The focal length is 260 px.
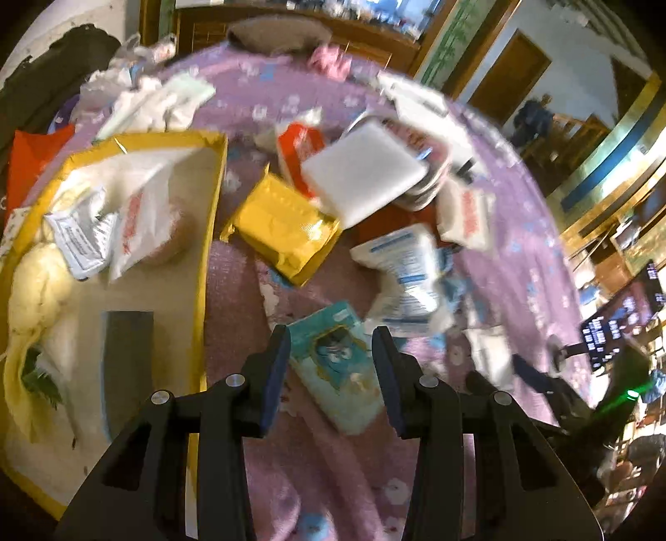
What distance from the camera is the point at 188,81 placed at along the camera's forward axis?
239mm

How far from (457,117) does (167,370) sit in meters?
0.735

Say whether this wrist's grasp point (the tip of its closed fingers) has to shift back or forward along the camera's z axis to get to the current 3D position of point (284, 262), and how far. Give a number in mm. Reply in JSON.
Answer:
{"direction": "forward", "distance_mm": 46}

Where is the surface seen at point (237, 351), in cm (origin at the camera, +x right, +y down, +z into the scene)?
(-5.7, 4.9, 14.8)

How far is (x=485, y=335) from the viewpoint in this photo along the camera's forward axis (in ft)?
0.683

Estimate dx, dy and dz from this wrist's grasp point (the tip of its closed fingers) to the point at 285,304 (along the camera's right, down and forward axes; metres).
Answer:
(-0.030, -0.013, 0.041)

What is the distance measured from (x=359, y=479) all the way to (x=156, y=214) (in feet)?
0.681

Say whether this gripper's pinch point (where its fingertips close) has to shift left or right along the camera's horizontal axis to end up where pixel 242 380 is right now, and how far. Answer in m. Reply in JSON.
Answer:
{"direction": "left", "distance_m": 0.028}

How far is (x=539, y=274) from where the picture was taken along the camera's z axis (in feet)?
0.986

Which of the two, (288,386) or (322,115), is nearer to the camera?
(288,386)

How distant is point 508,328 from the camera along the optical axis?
0.743 feet

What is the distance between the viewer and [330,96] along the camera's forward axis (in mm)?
337

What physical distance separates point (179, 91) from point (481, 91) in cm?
463.9

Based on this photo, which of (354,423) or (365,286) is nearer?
(354,423)

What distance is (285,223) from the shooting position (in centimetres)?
17.1

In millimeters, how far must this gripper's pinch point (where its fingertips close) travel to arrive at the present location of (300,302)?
51

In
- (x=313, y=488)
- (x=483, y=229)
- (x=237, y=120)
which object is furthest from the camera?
(x=237, y=120)

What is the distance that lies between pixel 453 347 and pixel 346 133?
8.26 inches

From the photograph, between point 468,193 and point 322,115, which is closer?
point 468,193

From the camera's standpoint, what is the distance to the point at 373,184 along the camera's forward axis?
175mm

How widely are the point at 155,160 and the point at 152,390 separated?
0.192 m

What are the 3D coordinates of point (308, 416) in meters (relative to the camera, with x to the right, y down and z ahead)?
(-0.013, 0.090, 0.141)

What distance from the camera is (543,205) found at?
0.455 m

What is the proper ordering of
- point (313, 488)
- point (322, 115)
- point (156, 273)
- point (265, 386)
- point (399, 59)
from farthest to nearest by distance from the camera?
point (399, 59), point (322, 115), point (156, 273), point (313, 488), point (265, 386)

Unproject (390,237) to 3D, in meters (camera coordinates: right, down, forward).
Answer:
(0.045, -0.026, 0.187)

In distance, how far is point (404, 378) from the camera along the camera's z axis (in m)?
0.079

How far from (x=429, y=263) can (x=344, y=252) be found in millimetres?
67
